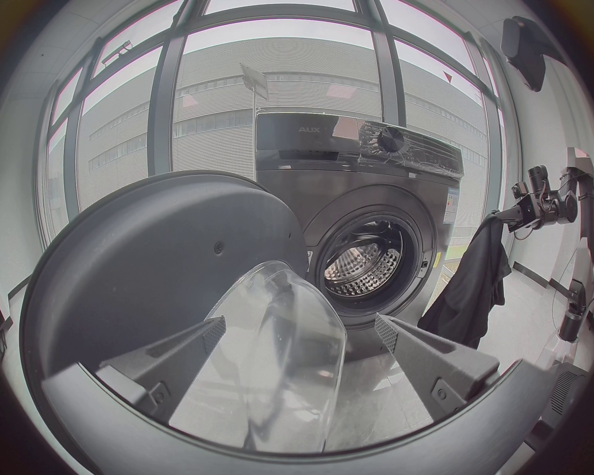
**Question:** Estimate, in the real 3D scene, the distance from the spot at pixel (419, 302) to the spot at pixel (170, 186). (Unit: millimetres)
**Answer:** 700

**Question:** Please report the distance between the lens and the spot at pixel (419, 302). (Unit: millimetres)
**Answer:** 469

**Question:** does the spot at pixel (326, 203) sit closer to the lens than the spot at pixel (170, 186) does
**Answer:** no

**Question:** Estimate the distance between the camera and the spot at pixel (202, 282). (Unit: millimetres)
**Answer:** 85

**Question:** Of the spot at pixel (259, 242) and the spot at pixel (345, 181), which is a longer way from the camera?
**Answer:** spot at pixel (345, 181)

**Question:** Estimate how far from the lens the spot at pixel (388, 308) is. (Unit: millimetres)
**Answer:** 467

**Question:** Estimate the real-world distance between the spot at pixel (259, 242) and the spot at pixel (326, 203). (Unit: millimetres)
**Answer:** 231

